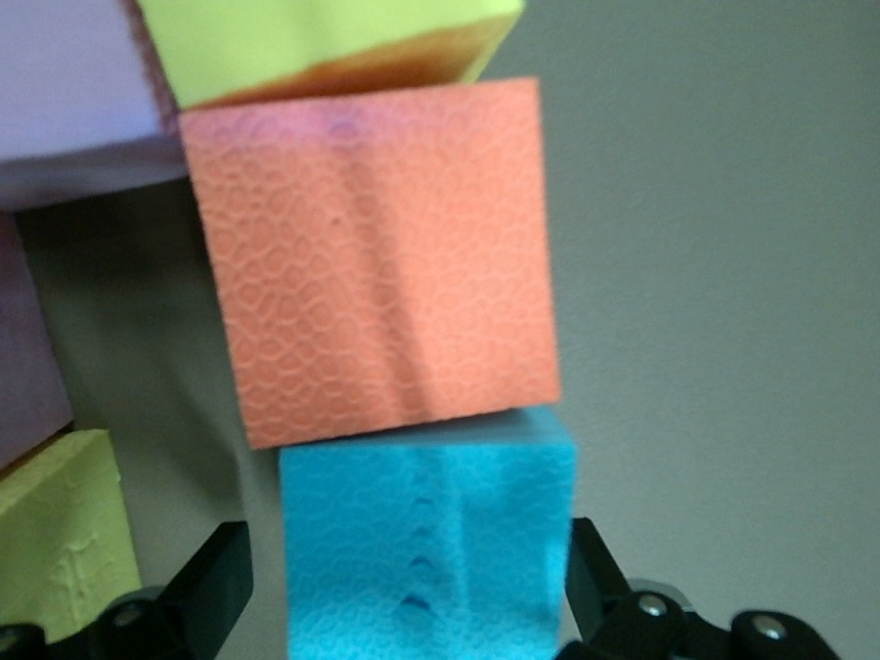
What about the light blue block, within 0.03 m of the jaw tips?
Nope.
